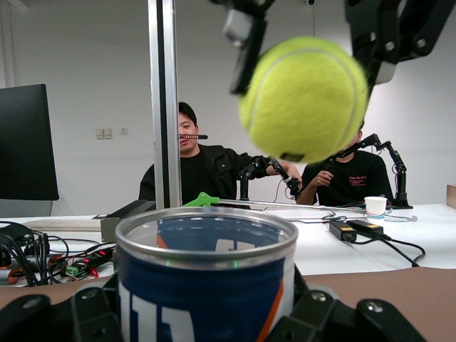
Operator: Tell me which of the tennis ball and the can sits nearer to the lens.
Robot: can
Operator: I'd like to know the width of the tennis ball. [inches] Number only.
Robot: 3.8
